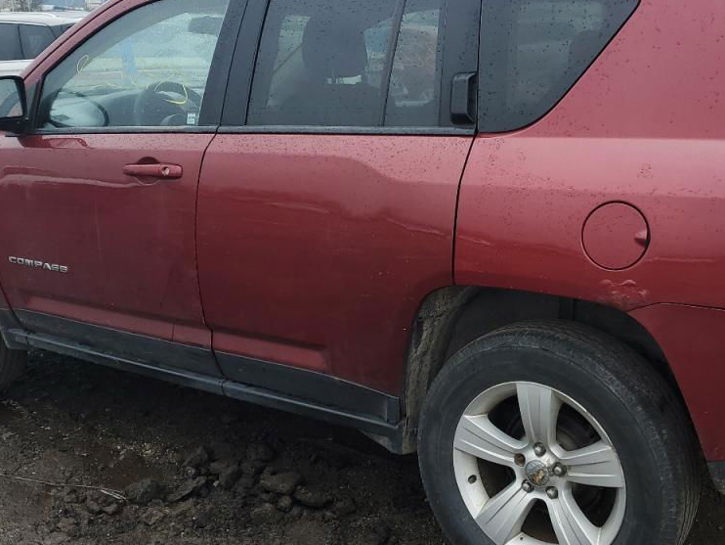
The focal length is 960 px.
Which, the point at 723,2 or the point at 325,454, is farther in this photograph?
the point at 325,454

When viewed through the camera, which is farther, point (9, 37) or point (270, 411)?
point (9, 37)

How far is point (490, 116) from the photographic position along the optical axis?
2677mm

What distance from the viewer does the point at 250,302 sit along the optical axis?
3.18 metres

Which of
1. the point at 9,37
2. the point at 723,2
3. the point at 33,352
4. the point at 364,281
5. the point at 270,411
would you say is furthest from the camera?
the point at 9,37

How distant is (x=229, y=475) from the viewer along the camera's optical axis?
142 inches

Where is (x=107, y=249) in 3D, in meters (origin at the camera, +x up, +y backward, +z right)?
(0.08, -3.55, -0.91)

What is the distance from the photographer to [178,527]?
10.8 ft

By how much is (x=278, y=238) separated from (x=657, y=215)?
3.98 ft

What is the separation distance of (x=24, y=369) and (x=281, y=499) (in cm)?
194

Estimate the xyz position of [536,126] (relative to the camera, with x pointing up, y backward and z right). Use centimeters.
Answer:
(39, -258, 47)

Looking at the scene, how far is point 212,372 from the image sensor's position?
11.3 ft

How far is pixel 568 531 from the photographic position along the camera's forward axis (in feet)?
8.72

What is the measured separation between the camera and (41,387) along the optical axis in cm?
465

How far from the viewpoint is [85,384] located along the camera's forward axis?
4.68 m

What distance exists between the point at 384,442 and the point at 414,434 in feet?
0.39

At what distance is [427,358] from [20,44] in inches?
362

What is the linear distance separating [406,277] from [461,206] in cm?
28

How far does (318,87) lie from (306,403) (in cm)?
103

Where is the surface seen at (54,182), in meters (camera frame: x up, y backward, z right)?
(0.33, -3.68, -1.14)

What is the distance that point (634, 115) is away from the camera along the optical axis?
2433 millimetres

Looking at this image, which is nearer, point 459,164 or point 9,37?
point 459,164

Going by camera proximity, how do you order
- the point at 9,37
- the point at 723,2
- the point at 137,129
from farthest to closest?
the point at 9,37 → the point at 137,129 → the point at 723,2
